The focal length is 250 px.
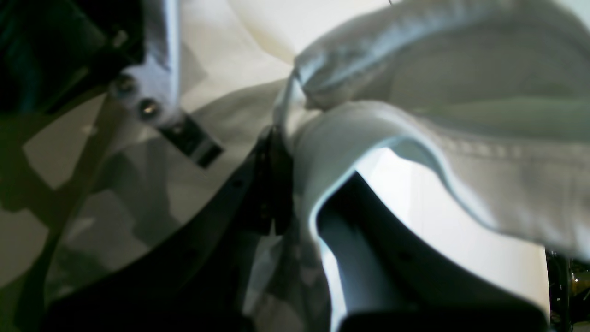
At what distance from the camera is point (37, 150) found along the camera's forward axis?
11.1 centimetres

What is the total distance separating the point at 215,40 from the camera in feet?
0.59

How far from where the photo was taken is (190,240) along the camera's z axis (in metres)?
0.06

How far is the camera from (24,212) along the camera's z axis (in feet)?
0.35

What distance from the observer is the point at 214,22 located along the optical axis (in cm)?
18.2

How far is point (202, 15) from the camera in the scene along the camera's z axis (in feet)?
0.58

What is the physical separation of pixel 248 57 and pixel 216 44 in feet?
0.08

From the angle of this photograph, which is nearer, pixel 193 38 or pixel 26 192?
pixel 26 192

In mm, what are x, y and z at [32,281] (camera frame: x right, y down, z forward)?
(-111, 49, 104)

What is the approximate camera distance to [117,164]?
123 millimetres

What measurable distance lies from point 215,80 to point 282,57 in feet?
0.28

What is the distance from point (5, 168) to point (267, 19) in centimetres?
20.4

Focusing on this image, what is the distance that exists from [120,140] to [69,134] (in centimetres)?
2.2

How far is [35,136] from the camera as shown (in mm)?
111

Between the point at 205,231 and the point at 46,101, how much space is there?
0.12m

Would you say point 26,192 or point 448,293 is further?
point 26,192

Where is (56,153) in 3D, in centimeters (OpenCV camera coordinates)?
(-11.1, -0.6, 11.5)

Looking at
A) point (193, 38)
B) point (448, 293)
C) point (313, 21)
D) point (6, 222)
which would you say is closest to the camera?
point (448, 293)

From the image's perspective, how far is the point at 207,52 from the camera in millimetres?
174

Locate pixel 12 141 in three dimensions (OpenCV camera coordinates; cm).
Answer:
(-12.1, -1.1, 10.6)

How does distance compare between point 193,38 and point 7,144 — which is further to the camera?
point 193,38

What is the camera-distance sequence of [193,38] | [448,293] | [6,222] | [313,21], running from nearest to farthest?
[448,293]
[6,222]
[193,38]
[313,21]
